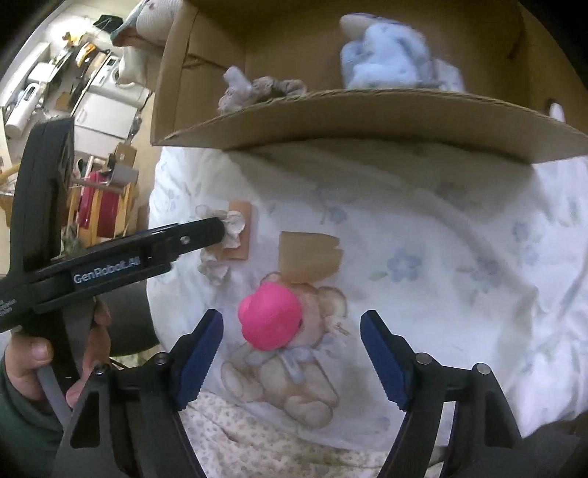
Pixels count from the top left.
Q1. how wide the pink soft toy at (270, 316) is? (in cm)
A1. about 4.5 cm

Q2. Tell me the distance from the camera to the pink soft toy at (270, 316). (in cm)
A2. about 13.5 cm

